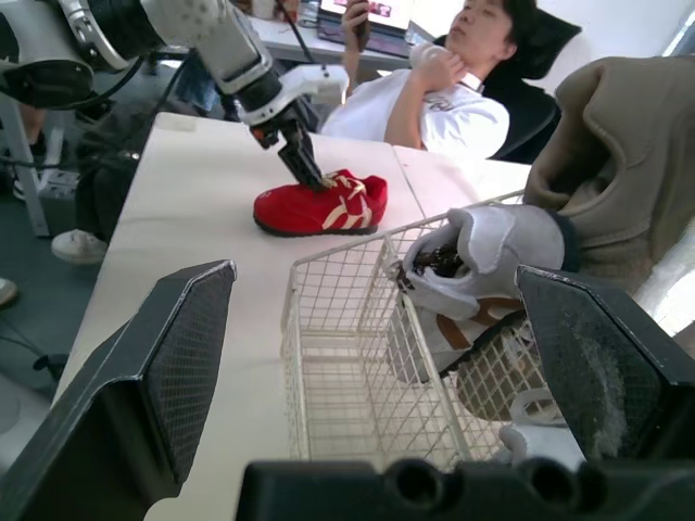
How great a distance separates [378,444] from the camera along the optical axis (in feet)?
1.111

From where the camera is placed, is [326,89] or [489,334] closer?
[489,334]

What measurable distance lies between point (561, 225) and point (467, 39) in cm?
89.3

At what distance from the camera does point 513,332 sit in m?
0.259

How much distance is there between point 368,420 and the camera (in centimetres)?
35.4

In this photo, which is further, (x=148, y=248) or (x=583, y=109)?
(x=148, y=248)

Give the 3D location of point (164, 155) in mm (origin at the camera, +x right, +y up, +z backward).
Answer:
(-256, 147, -584)

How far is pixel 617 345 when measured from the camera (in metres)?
0.068

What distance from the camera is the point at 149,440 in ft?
0.207

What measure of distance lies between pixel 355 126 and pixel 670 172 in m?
0.885

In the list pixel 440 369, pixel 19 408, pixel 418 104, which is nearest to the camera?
pixel 440 369

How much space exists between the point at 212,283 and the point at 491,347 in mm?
226

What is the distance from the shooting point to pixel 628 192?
18.9 cm

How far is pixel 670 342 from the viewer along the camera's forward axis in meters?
0.065

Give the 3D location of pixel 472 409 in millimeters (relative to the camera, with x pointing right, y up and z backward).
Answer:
(86, -103, -294)

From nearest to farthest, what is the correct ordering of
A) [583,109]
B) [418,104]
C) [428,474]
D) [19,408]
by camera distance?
1. [428,474]
2. [583,109]
3. [19,408]
4. [418,104]

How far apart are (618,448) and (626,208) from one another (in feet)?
0.526

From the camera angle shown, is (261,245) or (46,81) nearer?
(46,81)

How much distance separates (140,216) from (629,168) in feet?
1.537

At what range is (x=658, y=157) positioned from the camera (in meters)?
0.182

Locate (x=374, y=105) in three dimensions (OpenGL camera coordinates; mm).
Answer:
(59, 372, -1009)

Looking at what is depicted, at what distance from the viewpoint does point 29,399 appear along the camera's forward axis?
1.383 ft

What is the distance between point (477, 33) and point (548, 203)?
86.5 cm
